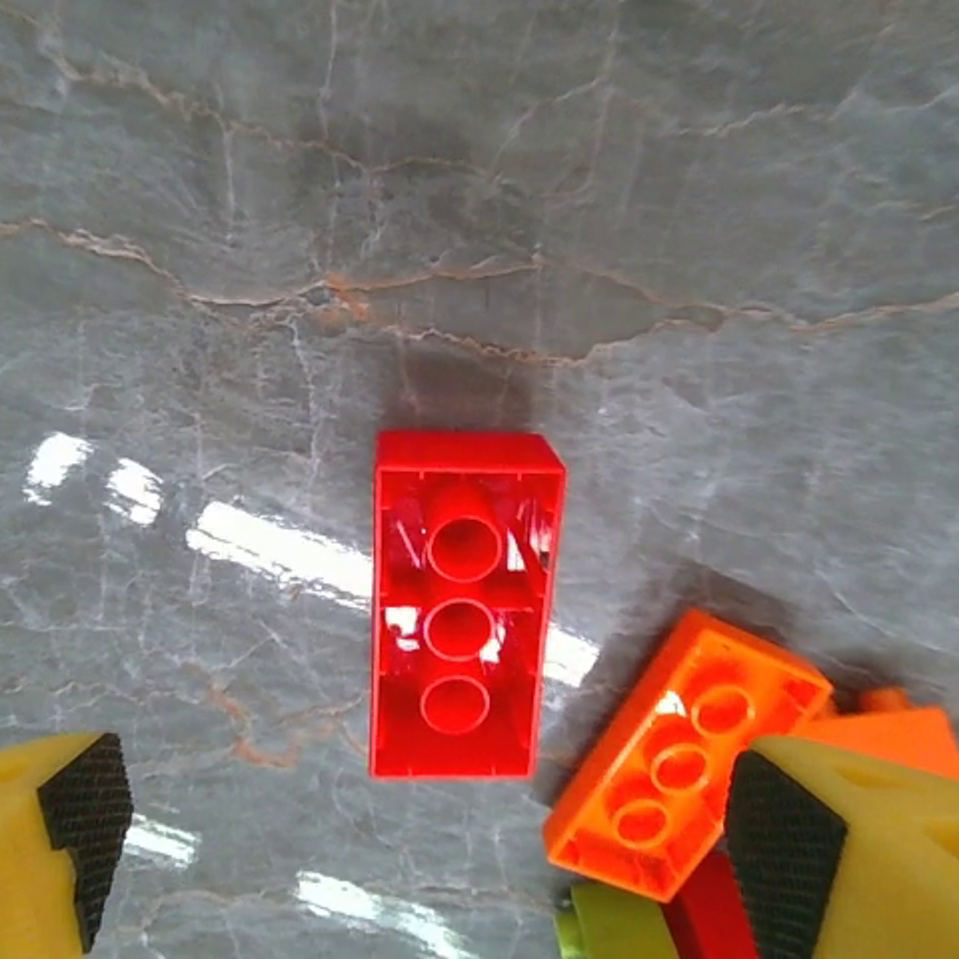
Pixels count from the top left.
Centering the tool tip on the orange brick near (688, 750) calls for a sideways translation of 2 inches right.
The axial distance from the jaws to the orange brick near (688, 750) is 2 inches.
The fingertips would come level with the red brick near (464, 604) after a forward move of 2 inches.
